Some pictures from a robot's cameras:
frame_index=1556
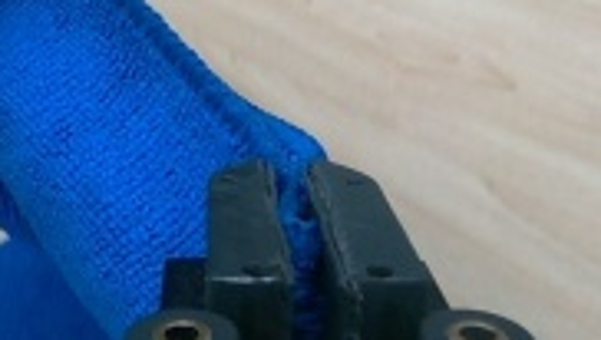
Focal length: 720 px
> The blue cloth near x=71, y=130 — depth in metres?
around 0.127 meters
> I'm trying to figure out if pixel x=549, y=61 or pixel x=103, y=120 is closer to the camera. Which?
pixel x=103, y=120
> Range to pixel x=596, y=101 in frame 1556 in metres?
around 0.279 meters
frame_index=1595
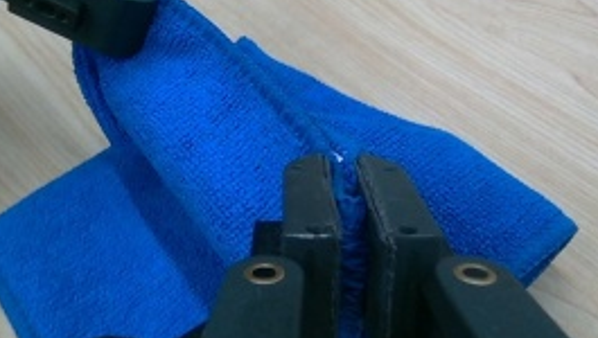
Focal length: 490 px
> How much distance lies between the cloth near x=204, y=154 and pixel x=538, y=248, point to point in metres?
around 0.092 meters
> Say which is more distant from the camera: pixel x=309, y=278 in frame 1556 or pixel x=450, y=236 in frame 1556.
pixel x=450, y=236 in frame 1556
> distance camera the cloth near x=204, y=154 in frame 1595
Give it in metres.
around 0.126 meters
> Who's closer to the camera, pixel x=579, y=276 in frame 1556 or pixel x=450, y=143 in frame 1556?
pixel x=579, y=276 in frame 1556
